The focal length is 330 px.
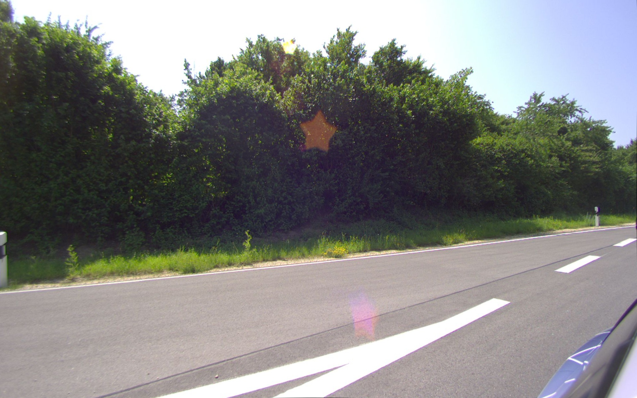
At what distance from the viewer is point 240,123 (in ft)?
41.8

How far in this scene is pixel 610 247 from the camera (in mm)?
9890

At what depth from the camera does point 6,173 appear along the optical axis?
10.5 meters

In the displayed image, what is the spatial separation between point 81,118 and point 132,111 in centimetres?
167

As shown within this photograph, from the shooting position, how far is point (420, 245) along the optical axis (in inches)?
444

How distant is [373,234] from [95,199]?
32.2 ft

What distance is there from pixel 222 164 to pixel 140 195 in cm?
312

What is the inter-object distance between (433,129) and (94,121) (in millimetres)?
14596

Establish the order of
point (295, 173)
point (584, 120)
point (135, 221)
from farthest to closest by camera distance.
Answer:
point (584, 120) → point (295, 173) → point (135, 221)

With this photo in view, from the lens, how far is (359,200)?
16.5 m

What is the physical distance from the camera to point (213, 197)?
12.7 meters

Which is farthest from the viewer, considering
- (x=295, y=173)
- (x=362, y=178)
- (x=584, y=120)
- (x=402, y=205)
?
(x=584, y=120)

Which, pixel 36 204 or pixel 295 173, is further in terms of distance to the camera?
pixel 295 173

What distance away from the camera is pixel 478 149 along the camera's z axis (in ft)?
67.9

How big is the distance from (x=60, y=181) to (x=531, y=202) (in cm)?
2575

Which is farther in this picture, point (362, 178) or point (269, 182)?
point (362, 178)

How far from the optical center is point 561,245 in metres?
10.3

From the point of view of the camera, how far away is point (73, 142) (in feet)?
34.9

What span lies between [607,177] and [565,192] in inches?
250

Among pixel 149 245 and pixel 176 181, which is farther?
pixel 176 181

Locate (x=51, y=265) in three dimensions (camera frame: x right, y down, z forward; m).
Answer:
(-5.87, 1.52, 7.36)

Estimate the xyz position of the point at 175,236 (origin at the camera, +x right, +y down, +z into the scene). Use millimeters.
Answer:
(-4610, 1304, 10893)

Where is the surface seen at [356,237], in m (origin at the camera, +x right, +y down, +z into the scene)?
(1.65, 1.58, 12.80)
